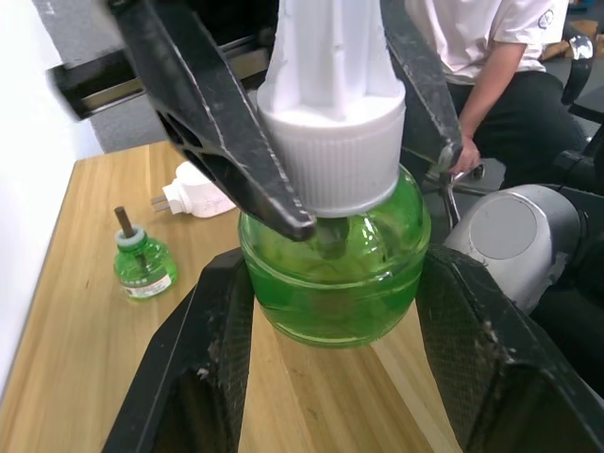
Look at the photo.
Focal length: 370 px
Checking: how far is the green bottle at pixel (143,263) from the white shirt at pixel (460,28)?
93.8 cm

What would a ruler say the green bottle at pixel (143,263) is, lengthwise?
7.3 cm

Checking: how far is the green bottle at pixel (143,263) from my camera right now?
28.0 cm

